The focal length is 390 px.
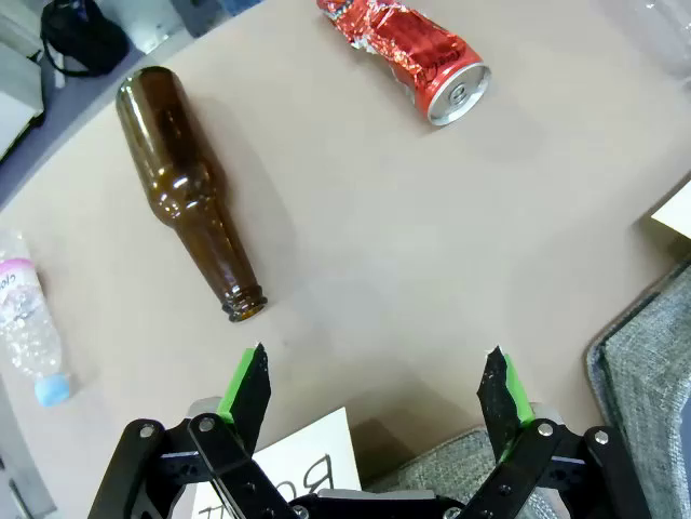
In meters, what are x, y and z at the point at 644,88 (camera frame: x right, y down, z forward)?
(0.237, -0.140, 0.223)

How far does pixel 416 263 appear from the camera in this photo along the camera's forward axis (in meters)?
0.240

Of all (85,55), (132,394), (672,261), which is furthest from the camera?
(85,55)

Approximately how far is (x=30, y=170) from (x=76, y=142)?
1.699 metres

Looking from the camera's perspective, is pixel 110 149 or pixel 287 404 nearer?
pixel 287 404

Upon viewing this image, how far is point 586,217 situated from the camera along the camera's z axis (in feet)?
0.737

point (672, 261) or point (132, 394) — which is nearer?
point (672, 261)

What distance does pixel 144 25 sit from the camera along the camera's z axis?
50.34 inches

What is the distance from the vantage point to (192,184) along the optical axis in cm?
22.3

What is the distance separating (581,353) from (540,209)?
9.7 cm

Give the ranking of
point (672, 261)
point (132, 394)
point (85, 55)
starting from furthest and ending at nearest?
point (85, 55), point (132, 394), point (672, 261)

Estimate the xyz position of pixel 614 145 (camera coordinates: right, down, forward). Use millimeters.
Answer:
(193, -86, 225)

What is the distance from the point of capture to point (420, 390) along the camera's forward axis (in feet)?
0.761

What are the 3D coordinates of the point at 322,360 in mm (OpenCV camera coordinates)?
(-15, 60, 243)

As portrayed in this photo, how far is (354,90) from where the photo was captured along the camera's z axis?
257mm

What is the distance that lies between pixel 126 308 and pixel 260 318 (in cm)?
11.4

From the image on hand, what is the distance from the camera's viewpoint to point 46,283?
0.939ft

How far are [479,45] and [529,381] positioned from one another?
0.776 feet

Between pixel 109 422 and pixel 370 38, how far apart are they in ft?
1.144

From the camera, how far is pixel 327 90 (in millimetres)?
260

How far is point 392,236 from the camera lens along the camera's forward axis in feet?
0.799

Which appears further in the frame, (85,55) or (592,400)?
(85,55)

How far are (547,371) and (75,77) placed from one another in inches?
82.19
